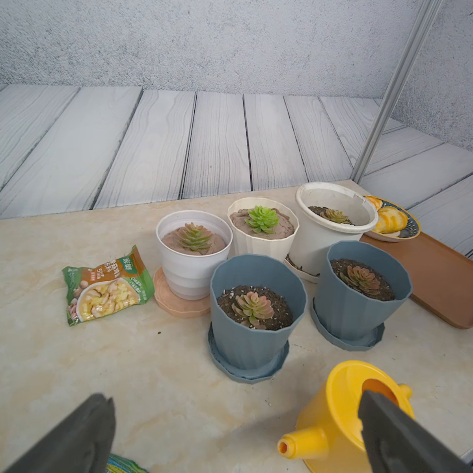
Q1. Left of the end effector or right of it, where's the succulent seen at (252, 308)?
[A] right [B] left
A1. [A]

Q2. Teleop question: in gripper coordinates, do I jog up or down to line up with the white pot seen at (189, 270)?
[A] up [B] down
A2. [B]

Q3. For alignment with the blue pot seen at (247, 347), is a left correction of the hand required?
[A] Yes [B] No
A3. [B]

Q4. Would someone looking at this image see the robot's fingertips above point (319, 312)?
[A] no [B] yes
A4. [A]

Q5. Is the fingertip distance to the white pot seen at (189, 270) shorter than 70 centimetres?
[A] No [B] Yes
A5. [B]

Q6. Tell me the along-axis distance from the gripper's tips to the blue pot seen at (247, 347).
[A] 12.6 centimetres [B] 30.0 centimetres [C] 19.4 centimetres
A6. [C]

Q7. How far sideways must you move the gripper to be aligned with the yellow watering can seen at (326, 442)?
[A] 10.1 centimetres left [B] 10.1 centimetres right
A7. [B]

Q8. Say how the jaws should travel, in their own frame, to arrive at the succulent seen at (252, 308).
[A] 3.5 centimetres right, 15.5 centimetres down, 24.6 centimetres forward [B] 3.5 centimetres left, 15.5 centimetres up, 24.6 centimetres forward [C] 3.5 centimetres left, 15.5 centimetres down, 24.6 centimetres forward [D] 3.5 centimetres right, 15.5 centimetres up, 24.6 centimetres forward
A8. [A]

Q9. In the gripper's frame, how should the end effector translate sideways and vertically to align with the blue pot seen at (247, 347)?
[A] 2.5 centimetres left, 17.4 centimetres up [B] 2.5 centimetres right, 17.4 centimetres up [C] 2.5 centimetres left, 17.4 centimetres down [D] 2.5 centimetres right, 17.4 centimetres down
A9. [D]

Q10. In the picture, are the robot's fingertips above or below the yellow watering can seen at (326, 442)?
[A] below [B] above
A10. [B]

